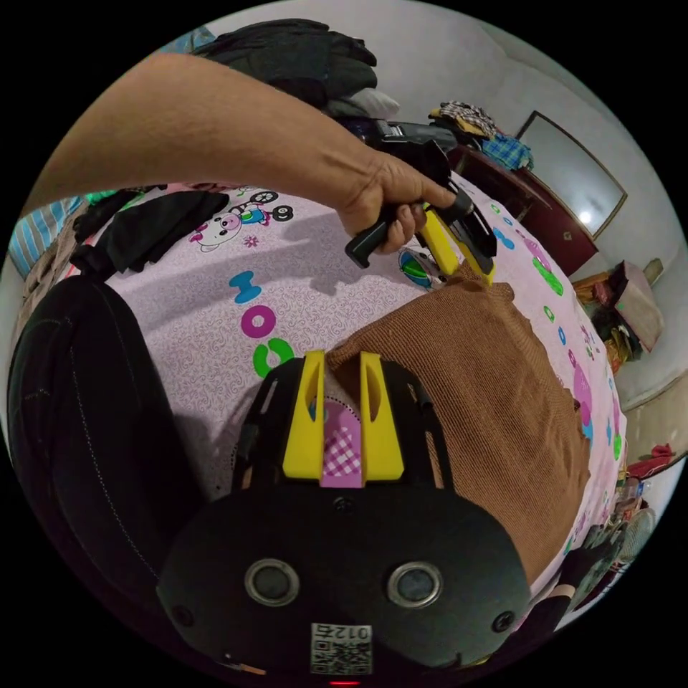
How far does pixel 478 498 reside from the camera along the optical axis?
0.16m

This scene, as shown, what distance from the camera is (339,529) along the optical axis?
1.57 inches

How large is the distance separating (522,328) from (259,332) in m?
0.40

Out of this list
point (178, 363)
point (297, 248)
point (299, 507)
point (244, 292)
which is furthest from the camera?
point (297, 248)

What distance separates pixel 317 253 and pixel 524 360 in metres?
0.34

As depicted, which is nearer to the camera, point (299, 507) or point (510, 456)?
point (299, 507)

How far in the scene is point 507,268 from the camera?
0.33 m

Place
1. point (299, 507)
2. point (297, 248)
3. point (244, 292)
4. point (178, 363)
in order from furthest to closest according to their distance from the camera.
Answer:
point (297, 248), point (244, 292), point (178, 363), point (299, 507)

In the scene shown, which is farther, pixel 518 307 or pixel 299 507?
pixel 518 307

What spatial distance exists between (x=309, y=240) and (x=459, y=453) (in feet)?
1.05

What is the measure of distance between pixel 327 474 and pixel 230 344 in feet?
0.52

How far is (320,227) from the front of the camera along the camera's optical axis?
0.27 m

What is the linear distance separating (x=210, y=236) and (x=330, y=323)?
9.57 inches

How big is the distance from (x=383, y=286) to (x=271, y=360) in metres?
0.16

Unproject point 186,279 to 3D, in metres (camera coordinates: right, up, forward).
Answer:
(-0.207, 0.096, 0.210)

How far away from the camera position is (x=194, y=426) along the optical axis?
0.16 m

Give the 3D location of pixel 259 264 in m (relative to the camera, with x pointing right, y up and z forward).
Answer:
(-0.106, 0.111, 0.232)

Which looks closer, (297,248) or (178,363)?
(178,363)

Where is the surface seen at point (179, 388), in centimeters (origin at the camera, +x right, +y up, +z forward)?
(-16.9, -3.7, 16.6)

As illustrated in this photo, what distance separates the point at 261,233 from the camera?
10.02 inches

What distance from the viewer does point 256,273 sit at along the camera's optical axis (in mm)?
226

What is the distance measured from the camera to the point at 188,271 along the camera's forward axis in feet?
0.70

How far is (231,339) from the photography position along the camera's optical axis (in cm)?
19.2
